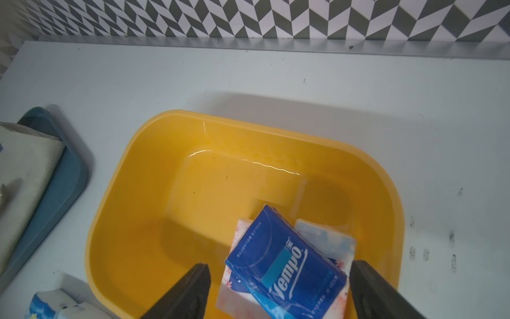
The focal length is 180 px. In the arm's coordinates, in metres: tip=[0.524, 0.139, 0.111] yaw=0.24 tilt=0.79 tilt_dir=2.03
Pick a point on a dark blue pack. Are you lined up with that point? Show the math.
Dark blue pack: at (293, 280)
Where the gripper would land if lowered vertically: (279, 254)
Gap right in the image ≈ 0.010 m
Gap up in the image ≈ -0.016 m
Image right, in the arm's axes = (cos(yaw), sin(yaw)) = (cos(0.24), sin(0.24)) = (0.971, 0.238)
Image up, in the arm's axes = (-sin(yaw), cos(yaw)) = (-0.238, 0.971)
Move = gap right * image right + gap up * image up = 0.010 * (0.971, 0.238) + (-0.016) * (-0.238, 0.971) = (0.014, -0.013) m
Target = tip + move = (0.524, 0.139) + (0.014, -0.013) = (0.538, 0.126) m
Length of the move = sqrt(0.014^2 + (-0.013)^2) = 0.019 m
Lined up (within 0.02 m)? 0.019 < 0.02, so yes
